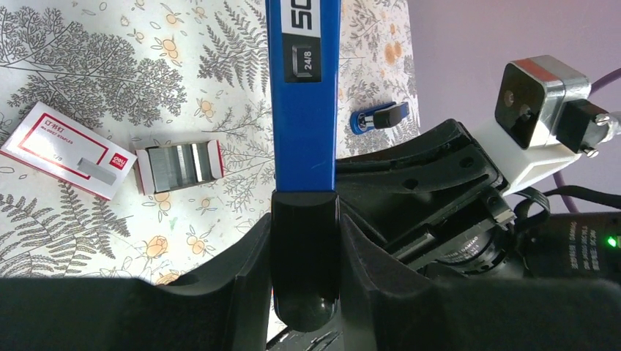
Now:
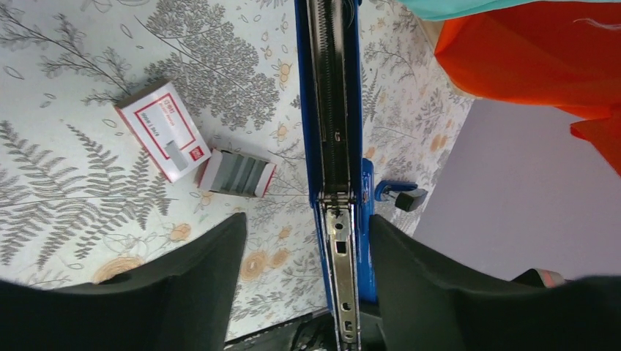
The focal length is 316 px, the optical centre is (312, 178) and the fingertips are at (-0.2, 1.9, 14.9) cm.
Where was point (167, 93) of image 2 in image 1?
[43, 114]
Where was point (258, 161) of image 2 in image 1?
[195, 144]
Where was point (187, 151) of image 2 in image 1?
[105, 162]
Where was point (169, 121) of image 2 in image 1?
[65, 141]
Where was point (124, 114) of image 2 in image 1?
[11, 154]
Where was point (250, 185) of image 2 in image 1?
[203, 171]
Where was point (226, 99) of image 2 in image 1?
[122, 98]
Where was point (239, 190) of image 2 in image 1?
[193, 181]
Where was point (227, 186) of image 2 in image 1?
[179, 182]
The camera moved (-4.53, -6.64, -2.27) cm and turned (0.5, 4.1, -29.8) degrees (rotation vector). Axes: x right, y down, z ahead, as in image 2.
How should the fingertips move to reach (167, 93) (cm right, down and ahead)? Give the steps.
Same point in image 1: (43, 114)
Lens distortion: small
With the camera's turn undone = (43, 114) rotated by (-0.5, -4.1, 29.8) degrees = (76, -25)
Disparity in y = -25 - 93 = -118 px
Pixels from centre = -25 - 178 = -203 px
Depth = (focal length * move down - pixels from centre * move ahead) / disparity = (316 * (-6.64) - (-203) * (-2.27)) / (-118) = (-2098.24 - 460.81) / (-118) = -2559.05 / (-118) = 21.7 cm
Right of the camera = (x - centre x) * depth / focal length = (167 - 312) * 21.7 / 316 = -10.0 cm
Down from the camera = (y - centre y) * depth / focal length = (93 - 178) * 21.7 / 316 = -5.8 cm
Offset = (right, down, depth) - fingertips = (-10.0, -5.8, 21.7) - (-0.2, 1.9, 14.9) = (-9.8, -7.7, 6.8) cm
Between the fingers? no
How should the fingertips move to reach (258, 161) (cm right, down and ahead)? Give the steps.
Same point in image 1: (195, 144)
Lens distortion: small
With the camera's turn undone = (195, 144) rotated by (-0.5, -4.1, 29.8) degrees = (203, 85)
Disparity in y = 85 - 161 = -76 px
Pixels from centre = 85 - 178 = -93 px
Depth = (focal length * move down - pixels from centre * move ahead) / disparity = (316 * (-6.64) - (-93) * (-2.27)) / (-76) = (-2098.24 - 211.11) / (-76) = -2309.35 / (-76) = 30.4 cm
Right of the camera = (x - centre x) * depth / focal length = (258 - 312) * 30.4 / 316 = -5.2 cm
Down from the camera = (y - centre y) * depth / focal length = (161 - 178) * 30.4 / 316 = -1.6 cm
Offset = (right, down, depth) - fingertips = (-5.2, -1.6, 30.4) - (-0.2, 1.9, 14.9) = (-5.0, -3.5, 15.5) cm
Between the fingers? no
